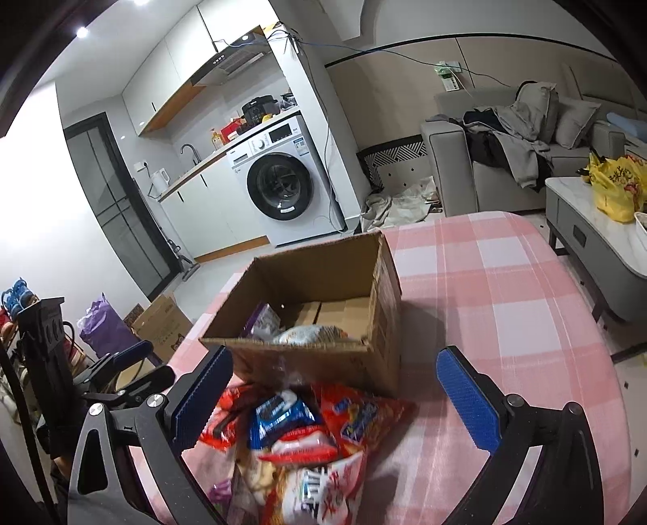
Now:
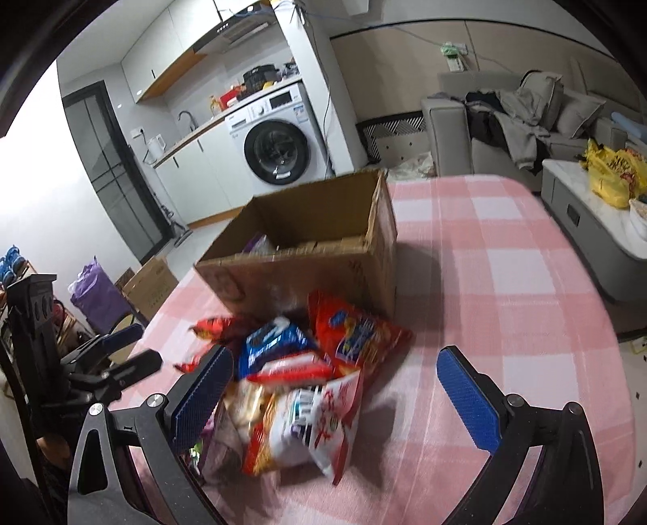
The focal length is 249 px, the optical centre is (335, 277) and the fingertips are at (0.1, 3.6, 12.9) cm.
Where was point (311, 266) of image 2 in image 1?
[313, 358]
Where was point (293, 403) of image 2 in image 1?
[302, 482]
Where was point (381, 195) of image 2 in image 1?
[382, 268]
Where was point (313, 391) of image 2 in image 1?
[320, 472]
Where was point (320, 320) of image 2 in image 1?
[325, 406]
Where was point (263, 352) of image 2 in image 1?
[272, 426]
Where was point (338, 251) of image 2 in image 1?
[339, 348]
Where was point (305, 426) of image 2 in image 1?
[313, 504]
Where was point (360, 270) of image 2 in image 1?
[361, 364]
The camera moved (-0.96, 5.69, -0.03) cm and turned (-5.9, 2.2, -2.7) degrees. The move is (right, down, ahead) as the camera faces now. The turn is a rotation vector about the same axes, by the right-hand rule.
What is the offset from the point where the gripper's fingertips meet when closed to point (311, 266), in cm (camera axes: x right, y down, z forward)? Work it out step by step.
Same point in image 1: (313, 358)
Lens distortion: small
Corrected for the turn = (313, 358) rotated by (5.9, -2.2, 2.7) degrees = (301, 329)
Shift in y = 329 - 266 = 63 px
Pixels from centre = 329 - 277 = 52 px
Depth = (focal length * move down - pixels from centre * move ahead) / shift = (249 * 5.69 - 52 * (-0.03)) / 63 = (1416.81 - (-1.56)) / 63 = 1418.37 / 63 = 22.5 cm
Right of the camera = (x - centre x) * depth / focal length = (311 - 335) * 22.5 / 249 = -2.2 cm
Down from the camera = (y - centre y) * depth / focal length = (266 - 277) * 22.5 / 249 = -1.0 cm
Offset = (right, down, depth) - fingertips = (-2.2, -1.0, 22.5) - (0.1, 3.6, 12.9) = (-2.3, -4.6, 9.6) cm
Between the fingers? no
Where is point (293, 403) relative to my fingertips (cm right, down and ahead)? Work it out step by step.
Same point in image 1: (302, 482)
Lens distortion: too large to triangulate
Estimated depth ~ 16.2 cm
Right of the camera ~ -3.0 cm
Down from the camera ~ 9.2 cm
Offset = (right, down, depth) - fingertips = (-3.0, 9.2, 16.2) - (0.1, 3.6, 12.9) = (-3.1, 5.6, 3.3) cm
Between the fingers? no
